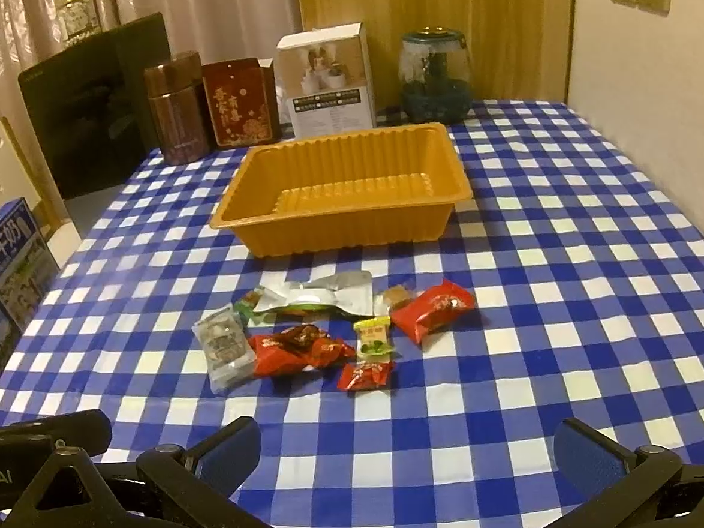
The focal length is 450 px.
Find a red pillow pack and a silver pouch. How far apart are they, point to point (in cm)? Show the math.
Red pillow pack: pixel (433, 309), depth ≈ 37.2 cm
Silver pouch: pixel (319, 291), depth ≈ 41.3 cm
Difference across the image ≈ 10.4 cm
Depth difference = 41.3 − 37.2 = 4.1 cm
Straight-line distance = √(difference across the image² + depth difference²) = √(10.4² + 4.1²) = 11.2 cm
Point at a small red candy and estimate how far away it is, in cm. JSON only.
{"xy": [366, 376], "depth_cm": 34.1}
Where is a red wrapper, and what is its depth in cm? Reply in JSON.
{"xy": [291, 359], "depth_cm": 35.0}
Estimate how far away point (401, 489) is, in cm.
28.7
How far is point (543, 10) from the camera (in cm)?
68.3
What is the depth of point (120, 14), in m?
1.14
